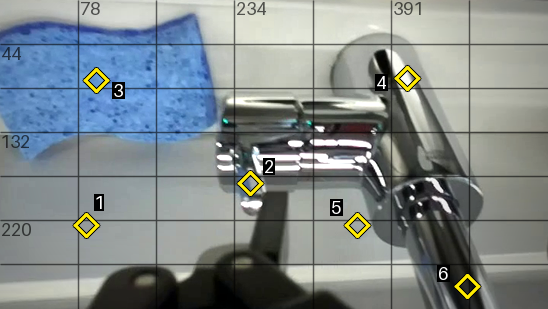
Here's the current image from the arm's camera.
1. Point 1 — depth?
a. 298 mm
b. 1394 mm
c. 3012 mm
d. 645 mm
a.
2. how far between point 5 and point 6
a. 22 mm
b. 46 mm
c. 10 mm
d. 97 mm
d.
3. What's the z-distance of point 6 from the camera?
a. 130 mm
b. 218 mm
b.
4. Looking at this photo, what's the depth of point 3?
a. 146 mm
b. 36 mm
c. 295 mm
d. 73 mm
c.
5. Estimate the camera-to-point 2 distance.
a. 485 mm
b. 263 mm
b.
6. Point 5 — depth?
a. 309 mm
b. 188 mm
a.
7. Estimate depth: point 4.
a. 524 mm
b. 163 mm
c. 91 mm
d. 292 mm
d.
